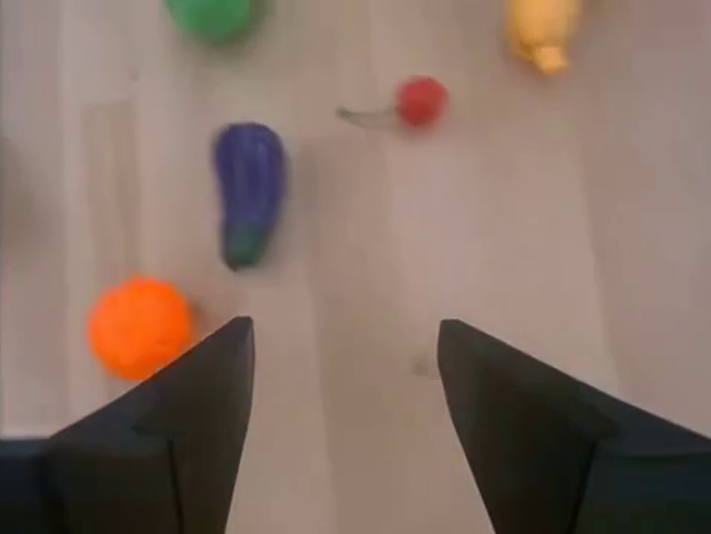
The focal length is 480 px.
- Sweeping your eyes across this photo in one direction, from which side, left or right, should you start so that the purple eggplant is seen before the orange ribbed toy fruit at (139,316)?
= right
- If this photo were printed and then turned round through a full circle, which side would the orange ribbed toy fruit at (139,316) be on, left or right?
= left
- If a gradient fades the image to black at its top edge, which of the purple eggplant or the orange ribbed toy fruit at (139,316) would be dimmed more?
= the purple eggplant
